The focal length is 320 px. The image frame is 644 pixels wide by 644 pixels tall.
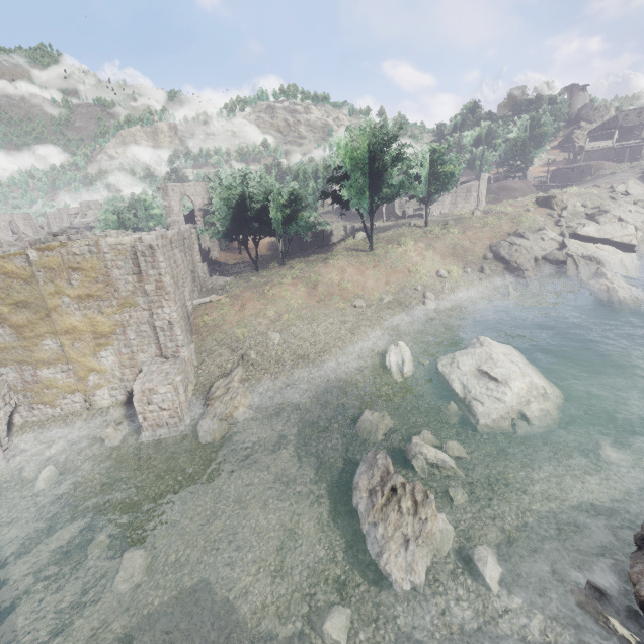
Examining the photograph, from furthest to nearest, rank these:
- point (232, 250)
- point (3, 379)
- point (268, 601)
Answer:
point (232, 250) → point (3, 379) → point (268, 601)

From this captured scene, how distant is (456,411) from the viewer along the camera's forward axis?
16.8m

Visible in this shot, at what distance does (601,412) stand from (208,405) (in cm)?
2073

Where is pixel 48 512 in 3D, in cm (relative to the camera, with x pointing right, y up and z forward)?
(-1200, -836, 1417)

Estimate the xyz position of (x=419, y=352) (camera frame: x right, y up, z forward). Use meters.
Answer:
(6.79, -2.14, 22.49)

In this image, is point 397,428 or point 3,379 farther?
point 3,379

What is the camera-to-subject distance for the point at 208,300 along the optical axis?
26773 mm

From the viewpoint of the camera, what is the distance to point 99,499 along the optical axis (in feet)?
47.6

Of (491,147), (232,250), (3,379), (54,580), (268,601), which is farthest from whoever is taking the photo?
(491,147)

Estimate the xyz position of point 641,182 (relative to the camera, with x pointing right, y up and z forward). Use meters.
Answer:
(45.67, 19.91, 46.36)

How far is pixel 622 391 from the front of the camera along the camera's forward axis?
17.8 meters

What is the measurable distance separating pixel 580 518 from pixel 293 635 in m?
9.99

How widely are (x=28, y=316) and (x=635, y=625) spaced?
26.0m

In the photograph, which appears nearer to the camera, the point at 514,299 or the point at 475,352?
the point at 475,352

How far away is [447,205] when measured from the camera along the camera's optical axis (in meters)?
48.0

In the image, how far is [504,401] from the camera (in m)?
16.0

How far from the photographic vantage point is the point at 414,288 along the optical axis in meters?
30.9

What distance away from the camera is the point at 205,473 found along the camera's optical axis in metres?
15.0

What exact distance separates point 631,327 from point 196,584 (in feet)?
107

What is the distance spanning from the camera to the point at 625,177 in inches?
1976

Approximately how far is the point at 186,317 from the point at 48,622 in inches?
622

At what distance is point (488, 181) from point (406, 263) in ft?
142
